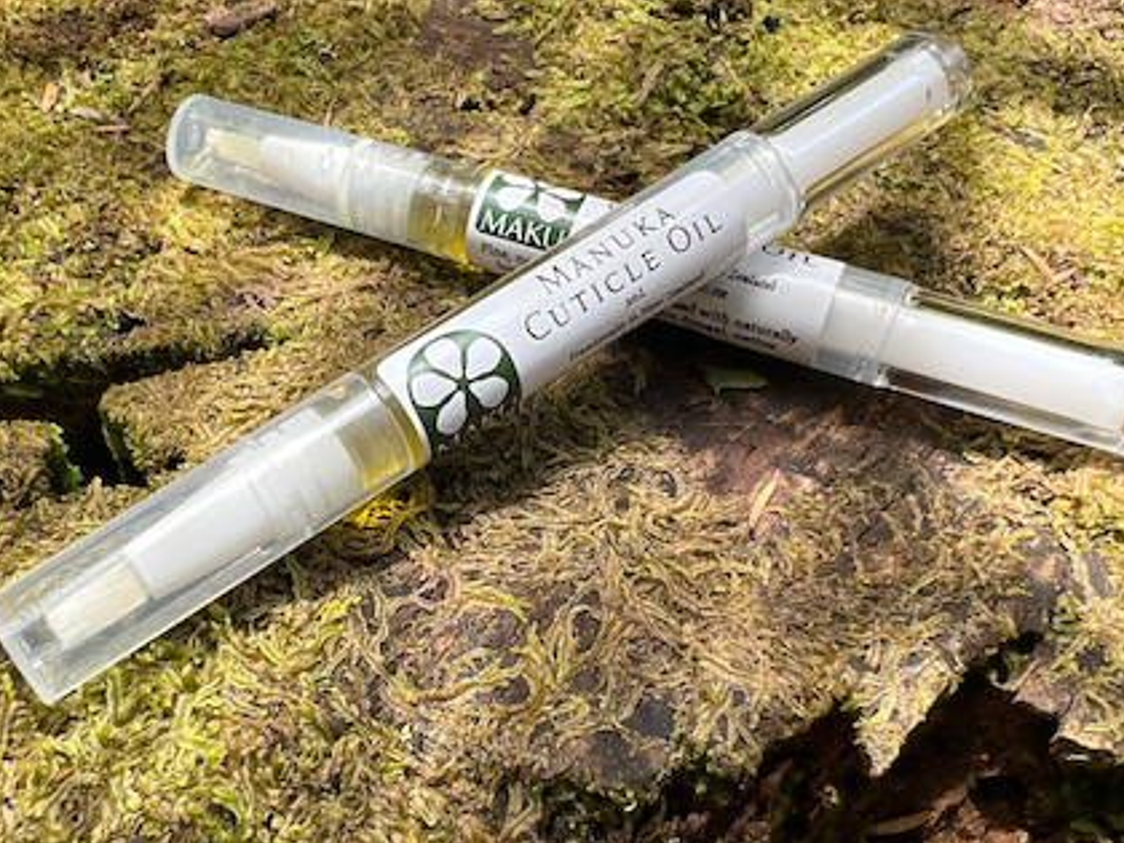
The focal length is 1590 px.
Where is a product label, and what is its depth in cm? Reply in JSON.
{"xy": [566, 306], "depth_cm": 19.2}
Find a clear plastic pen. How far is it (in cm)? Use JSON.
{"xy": [721, 306], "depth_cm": 20.3}
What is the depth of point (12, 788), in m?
0.162
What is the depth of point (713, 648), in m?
0.176
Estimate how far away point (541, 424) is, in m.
0.197
